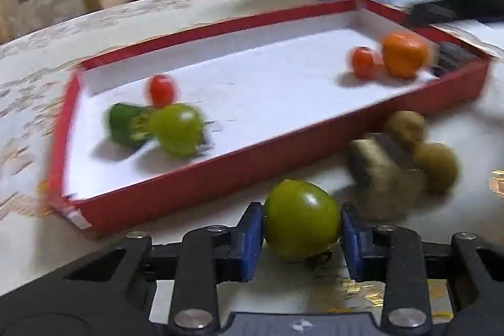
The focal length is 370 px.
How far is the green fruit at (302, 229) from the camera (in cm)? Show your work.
Real size ≈ 3.1 cm
Endpoints: (302, 181), (302, 259)
Size in the image = 259 - 181 = 78 px
Distance from the camera = focal length * real size / size in the image = 370 * 3.1 / 78 = 14.7 cm
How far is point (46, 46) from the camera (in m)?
0.456
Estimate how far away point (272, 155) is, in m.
0.193
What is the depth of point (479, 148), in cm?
22.2
